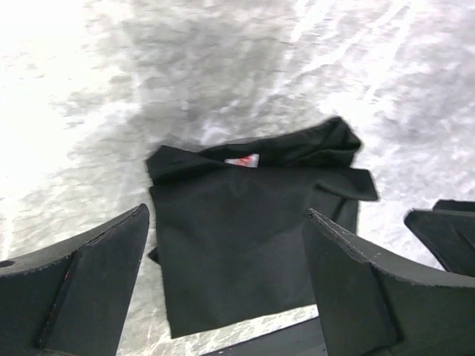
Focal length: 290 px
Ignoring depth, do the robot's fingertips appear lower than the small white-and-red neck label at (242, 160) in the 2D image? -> Yes.
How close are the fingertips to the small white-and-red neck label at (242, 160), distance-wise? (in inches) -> Close to 4.6 inches.
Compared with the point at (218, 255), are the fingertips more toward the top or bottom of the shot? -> The fingertips are closer to the top edge than the point at (218, 255).
